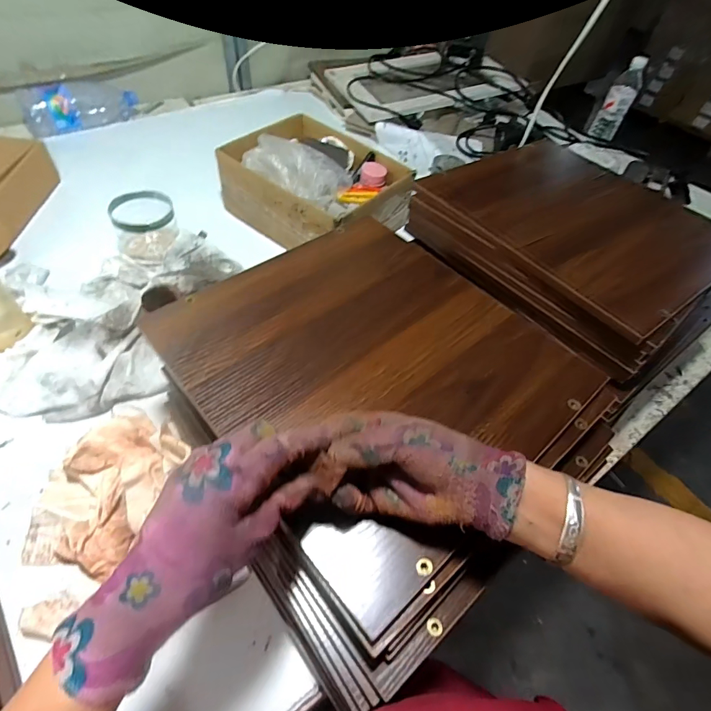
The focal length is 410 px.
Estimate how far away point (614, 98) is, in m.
1.161
